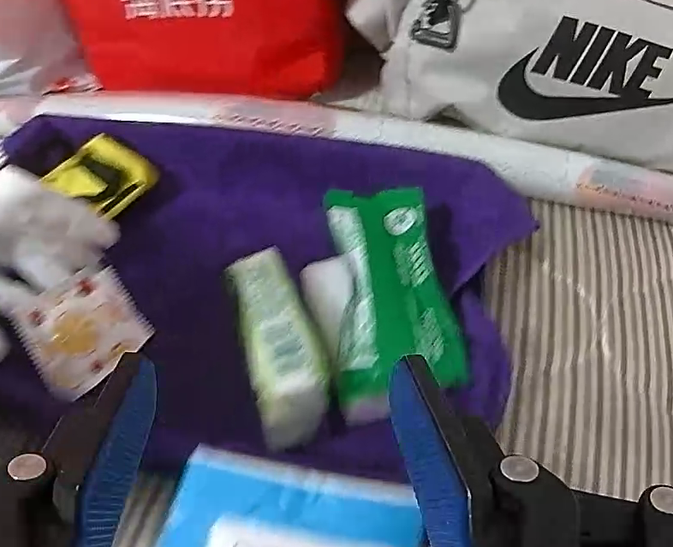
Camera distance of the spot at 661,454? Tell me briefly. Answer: About 0.231 m.
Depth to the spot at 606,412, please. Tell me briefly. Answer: About 0.248 m.
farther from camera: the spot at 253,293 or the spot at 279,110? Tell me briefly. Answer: The spot at 279,110, I'd say.
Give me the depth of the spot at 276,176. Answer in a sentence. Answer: Its depth is about 0.332 m.
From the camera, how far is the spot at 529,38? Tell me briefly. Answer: About 0.292 m.
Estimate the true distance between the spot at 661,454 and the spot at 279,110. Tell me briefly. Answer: 0.320 m or so.
